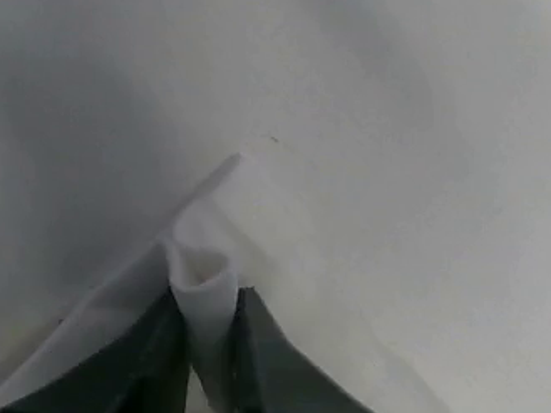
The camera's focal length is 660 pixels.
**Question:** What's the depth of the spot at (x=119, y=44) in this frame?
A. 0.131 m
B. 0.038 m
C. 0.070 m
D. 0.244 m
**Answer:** A. 0.131 m

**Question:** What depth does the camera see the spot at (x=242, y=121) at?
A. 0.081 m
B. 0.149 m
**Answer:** B. 0.149 m

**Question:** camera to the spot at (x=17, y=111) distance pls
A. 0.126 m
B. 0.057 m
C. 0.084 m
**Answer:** A. 0.126 m

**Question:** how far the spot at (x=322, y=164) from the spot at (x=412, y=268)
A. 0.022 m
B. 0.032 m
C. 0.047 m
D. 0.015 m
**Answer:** C. 0.047 m

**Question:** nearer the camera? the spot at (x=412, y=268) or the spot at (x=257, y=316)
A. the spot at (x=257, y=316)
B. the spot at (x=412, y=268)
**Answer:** A. the spot at (x=257, y=316)

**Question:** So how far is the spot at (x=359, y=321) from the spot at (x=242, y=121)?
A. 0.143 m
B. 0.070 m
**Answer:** B. 0.070 m

